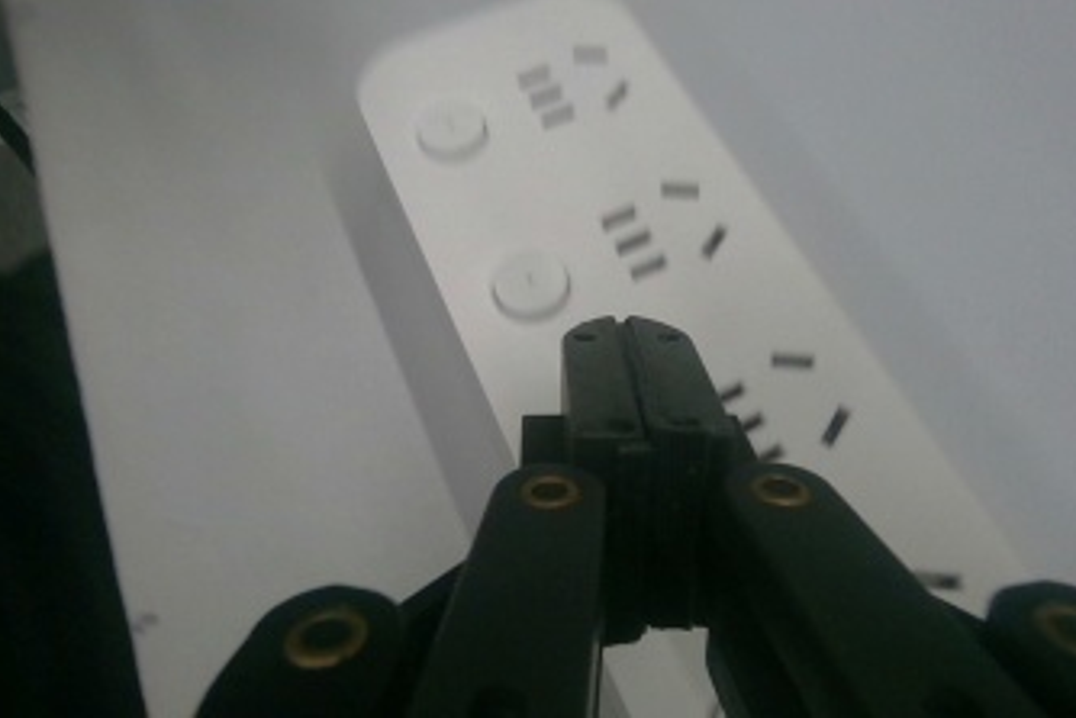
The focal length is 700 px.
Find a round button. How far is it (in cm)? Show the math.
Pixel: (533, 275)
Endpoints: (494, 286), (568, 286)
Span in pixels = 568 − 494 = 74 px
True span ≈ 1.4 cm
Depth = focal length × true span ÷ span in pixels = 700 × 1.4 ÷ 74 = 13.2 cm
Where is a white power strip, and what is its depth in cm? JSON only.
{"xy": [587, 214], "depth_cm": 14.2}
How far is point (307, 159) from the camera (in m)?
0.192
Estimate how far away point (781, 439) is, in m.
0.121
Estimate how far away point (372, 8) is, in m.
0.216
